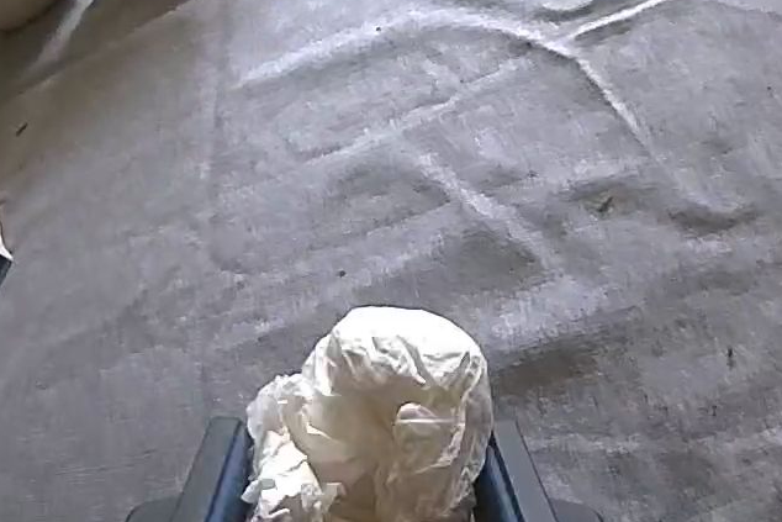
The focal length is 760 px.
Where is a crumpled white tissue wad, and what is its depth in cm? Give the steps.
Location: (376, 457)
Edges: (250, 435), (473, 484)
Size in pixels = √((473 - 250)² + (484 - 435)²) = 228 px
Real size ≈ 3.4 cm
Distance from the camera = focal length × real size / size in pixels = 760 × 3.4 / 228 = 11.3 cm
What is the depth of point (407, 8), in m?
0.311
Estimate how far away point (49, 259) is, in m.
0.335
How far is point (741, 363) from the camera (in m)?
0.167
